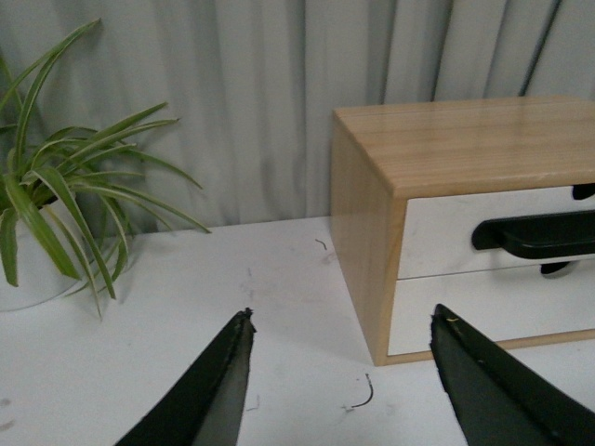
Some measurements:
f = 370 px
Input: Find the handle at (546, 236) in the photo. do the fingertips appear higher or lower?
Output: In the photo, the fingertips appear lower than the handle at (546, 236).
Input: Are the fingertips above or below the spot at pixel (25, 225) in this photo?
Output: The fingertips appear below the spot at pixel (25, 225) in the photo.
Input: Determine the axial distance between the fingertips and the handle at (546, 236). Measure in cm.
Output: 16.8cm.
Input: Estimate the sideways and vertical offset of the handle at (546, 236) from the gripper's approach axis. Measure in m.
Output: Move 0.185m to the right and 0.080m down.
